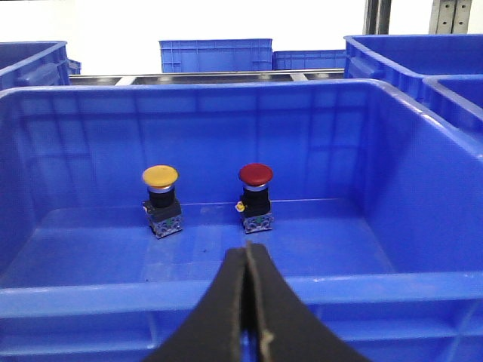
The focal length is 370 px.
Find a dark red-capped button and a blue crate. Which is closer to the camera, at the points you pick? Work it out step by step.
Dark red-capped button: at (253, 173), depth ≈ 38.7 cm
Blue crate: at (229, 54), depth ≈ 109.4 cm
Depths: 38.7 < 109.4
Closer to the camera: dark red-capped button
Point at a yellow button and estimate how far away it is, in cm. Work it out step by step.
Position in the image: (161, 175)
Edges: (143, 176), (177, 176)
Apparent span = 177 − 143 = 34 px
Physical span ≈ 3.5 cm
Distance from the camera = focal length × physical span ÷ apparent span = 370 × 3.5 ÷ 34 = 38.1 cm
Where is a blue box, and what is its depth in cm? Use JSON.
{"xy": [29, 63], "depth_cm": 50.9}
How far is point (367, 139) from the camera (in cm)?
41.2
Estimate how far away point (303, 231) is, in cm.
41.2
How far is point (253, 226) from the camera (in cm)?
40.7
